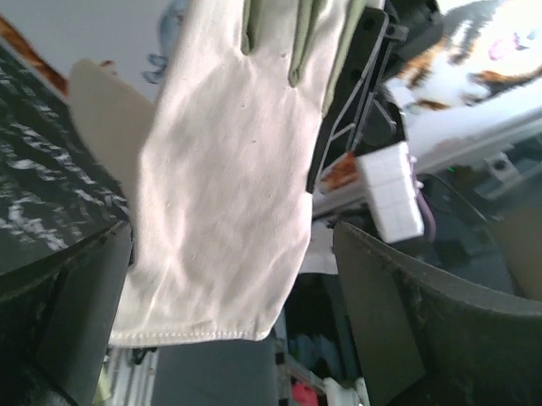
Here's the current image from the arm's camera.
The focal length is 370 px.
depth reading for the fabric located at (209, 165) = 7.8 in
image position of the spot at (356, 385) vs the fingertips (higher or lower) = Lower
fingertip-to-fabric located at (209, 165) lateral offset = Left by 0.5 in
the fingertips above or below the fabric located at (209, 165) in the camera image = Below
